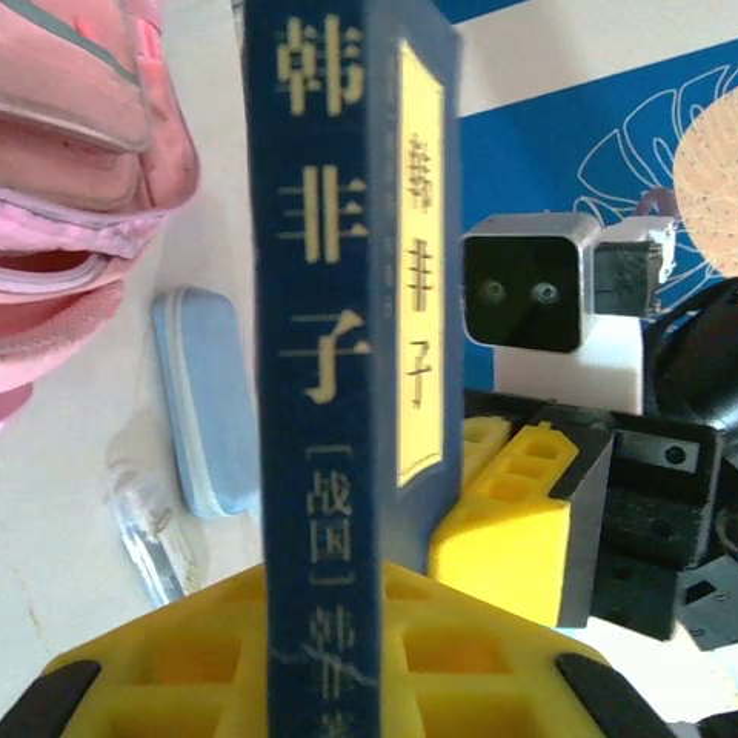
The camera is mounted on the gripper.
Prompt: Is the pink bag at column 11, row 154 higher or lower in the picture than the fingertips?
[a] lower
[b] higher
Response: [b]

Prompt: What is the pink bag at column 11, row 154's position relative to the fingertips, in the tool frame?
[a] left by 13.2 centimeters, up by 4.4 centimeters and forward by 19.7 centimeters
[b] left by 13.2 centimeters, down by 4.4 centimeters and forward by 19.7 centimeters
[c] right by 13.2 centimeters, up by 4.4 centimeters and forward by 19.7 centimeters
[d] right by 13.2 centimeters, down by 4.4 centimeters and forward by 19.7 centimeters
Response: [a]

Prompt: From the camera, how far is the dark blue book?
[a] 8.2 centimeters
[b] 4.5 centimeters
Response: [b]

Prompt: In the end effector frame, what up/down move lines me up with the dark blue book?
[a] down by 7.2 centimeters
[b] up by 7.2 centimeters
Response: [b]

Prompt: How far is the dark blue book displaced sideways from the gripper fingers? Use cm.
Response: Right by 0.1 centimeters.

